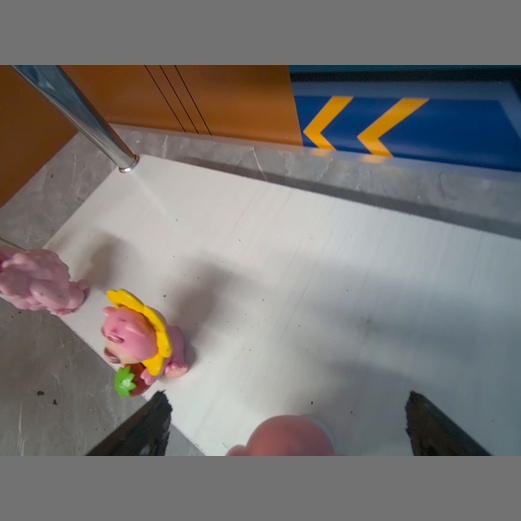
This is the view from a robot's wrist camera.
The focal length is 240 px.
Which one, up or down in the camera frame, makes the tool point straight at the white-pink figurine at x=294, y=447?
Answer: down
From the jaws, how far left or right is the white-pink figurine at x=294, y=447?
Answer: right by 0.4 cm
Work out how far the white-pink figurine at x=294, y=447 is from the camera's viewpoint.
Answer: 9.4 cm
